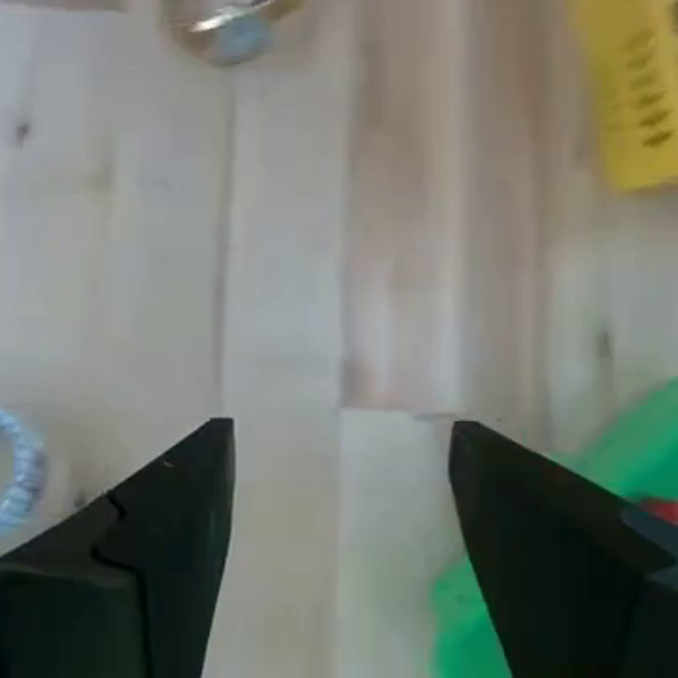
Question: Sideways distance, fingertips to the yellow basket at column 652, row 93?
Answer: It's 10.9 cm right.

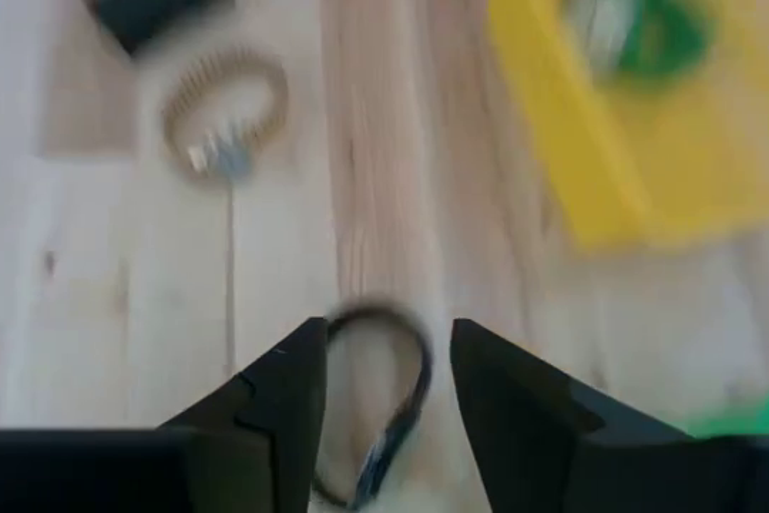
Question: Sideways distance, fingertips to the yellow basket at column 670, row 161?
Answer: It's 13.9 cm right.

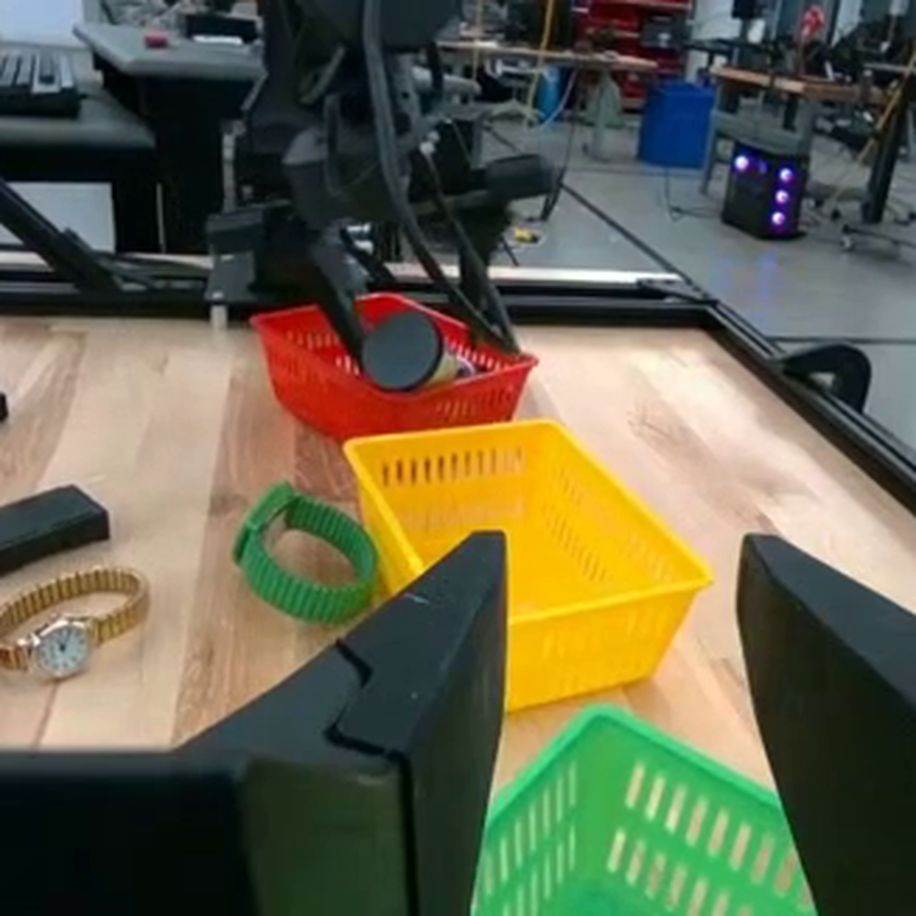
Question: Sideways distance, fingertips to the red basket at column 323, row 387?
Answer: It's 13.5 cm left.

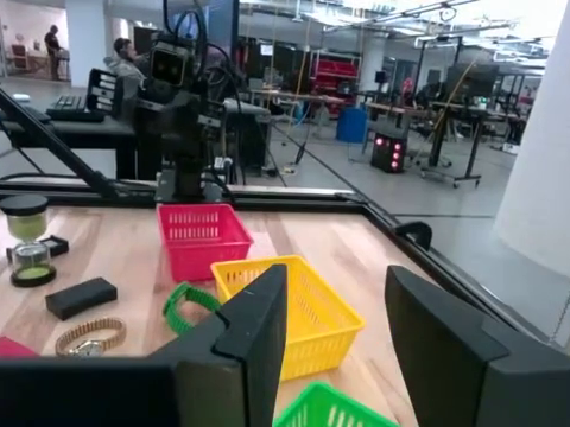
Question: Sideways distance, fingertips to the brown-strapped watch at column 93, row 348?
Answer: It's 20.0 cm left.

